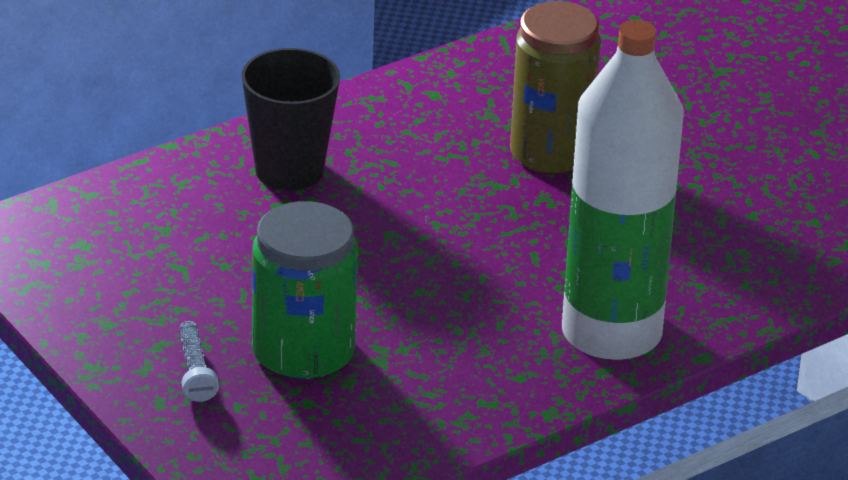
Where along the depth axis is the cup at pixel (290, 115), counting from the camera? Use a full sentence.

The camera sees the cup at pixel (290, 115) at a depth of 3.16 m.

please estimate depth for the jar at pixel (304, 290)
Use a full sentence.

The jar at pixel (304, 290) lies at roughly 2.94 m from the camera.

What depth does the camera see the bottle at pixel (622, 202) at? Use a full sentence.

The bottle at pixel (622, 202) appears at a camera distance of 2.94 m.

Going by depth from the camera, is point (779, 444) the nearer one relative to point (391, 82)? (yes/no)

yes

How much distance lies between the jar at pixel (304, 290) and the cup at pixel (290, 115), point to point? Use a full sentence.

The straight-line distance between the jar at pixel (304, 290) and the cup at pixel (290, 115) is 0.27 m.

I want to know how far point (661, 253) is from the camera. Use a full sentence.

Judging by eye, point (661, 253) is 2.99 m from the camera.

How far off is point (200, 388) from whoever took this picture? Use a full sentence.

The range from the camera to point (200, 388) is 2.97 m.

Where along the depth axis is point (319, 347), counting from the camera? Use a full sentence.

The z-distance from the camera to point (319, 347) is 2.98 m.

